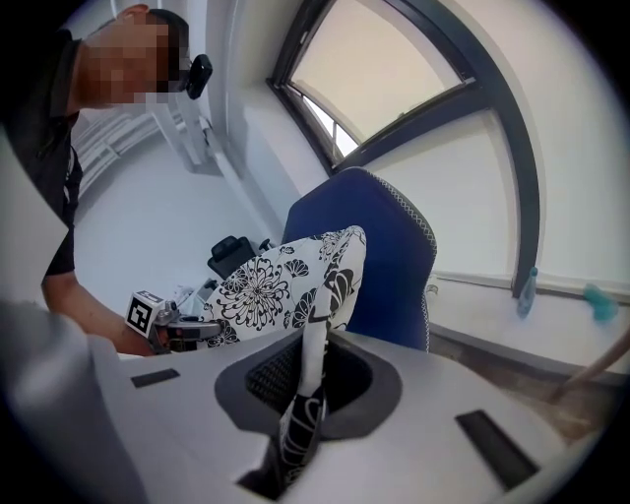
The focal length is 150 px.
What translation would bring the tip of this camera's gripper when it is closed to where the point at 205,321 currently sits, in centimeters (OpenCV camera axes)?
(-21.3, 8.7, 13.2)

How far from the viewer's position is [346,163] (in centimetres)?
111.6

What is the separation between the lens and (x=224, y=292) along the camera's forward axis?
264 millimetres

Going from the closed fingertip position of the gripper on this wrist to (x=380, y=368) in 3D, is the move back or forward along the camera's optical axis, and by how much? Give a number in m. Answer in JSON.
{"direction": "back", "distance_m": 0.053}

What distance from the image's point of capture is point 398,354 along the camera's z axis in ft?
0.192

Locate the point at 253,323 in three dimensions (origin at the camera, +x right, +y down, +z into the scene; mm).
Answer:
(-114, 132, 243)

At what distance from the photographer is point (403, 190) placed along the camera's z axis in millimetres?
891

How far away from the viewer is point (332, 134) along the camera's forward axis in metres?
0.929

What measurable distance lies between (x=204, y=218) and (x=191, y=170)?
575 millimetres

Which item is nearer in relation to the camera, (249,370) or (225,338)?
(249,370)

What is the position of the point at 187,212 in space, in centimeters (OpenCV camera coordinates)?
(-138.2, -41.8, 127.8)

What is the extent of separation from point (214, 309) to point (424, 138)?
3.788 feet

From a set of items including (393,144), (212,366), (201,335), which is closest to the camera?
(212,366)

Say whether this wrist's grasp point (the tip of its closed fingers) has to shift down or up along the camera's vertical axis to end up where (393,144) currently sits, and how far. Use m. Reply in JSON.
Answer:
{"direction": "up", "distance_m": 0.734}

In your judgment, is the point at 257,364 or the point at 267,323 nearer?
the point at 257,364

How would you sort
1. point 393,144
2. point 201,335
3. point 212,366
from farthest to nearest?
point 393,144, point 201,335, point 212,366

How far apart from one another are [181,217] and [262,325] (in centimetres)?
175.9

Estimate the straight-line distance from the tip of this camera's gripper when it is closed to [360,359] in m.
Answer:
0.054

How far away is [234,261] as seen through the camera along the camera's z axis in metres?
1.338

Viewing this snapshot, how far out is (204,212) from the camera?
1.361m

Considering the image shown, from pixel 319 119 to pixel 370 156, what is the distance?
0.464 m

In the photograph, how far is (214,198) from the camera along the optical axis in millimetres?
1391

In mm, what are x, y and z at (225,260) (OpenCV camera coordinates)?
(-888, 93, 1333)

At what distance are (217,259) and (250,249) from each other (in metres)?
0.351

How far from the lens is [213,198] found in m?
1.387

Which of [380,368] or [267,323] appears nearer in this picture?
[380,368]
